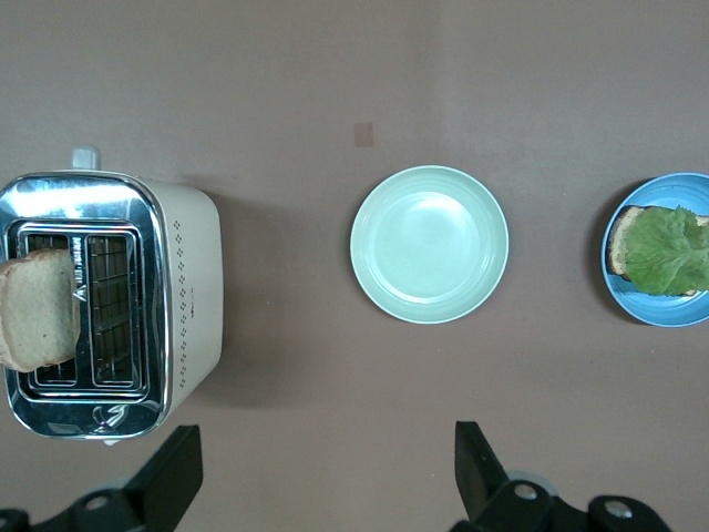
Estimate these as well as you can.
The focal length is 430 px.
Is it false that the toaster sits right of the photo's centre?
yes
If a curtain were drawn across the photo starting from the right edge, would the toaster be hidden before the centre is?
no
